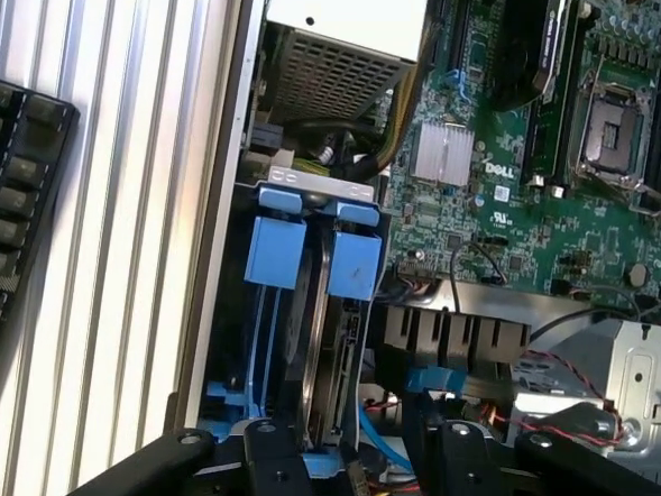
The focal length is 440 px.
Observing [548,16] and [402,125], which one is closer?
[402,125]

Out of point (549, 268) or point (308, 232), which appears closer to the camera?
point (308, 232)

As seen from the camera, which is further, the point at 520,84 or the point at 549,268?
the point at 549,268

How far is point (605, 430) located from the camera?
21.6cm

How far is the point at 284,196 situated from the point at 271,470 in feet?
0.357

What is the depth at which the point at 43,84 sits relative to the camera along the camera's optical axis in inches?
11.64

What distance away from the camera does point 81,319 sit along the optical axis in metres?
0.306

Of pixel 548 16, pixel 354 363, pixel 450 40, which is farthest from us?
pixel 450 40

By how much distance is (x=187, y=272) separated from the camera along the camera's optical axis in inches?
12.75

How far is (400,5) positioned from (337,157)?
15.7cm

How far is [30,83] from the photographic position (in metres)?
0.294

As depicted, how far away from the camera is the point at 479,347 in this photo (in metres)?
0.271

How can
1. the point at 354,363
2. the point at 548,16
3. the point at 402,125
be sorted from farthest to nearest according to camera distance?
the point at 548,16
the point at 402,125
the point at 354,363

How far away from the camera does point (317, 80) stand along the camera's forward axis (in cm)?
21.2

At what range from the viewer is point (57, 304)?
0.302 metres

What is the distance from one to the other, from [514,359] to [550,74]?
0.185 m

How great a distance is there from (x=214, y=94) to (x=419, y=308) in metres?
0.213

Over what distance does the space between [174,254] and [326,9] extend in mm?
211

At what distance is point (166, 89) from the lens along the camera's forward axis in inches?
12.47

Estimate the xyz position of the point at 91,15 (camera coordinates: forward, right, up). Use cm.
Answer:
(30.3, -16.6, 16.1)

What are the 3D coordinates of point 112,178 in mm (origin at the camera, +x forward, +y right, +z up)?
(309, -154, 49)

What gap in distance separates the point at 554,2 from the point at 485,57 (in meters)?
0.069

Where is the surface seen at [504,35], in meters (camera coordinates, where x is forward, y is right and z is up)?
(0.334, 0.130, 0.159)
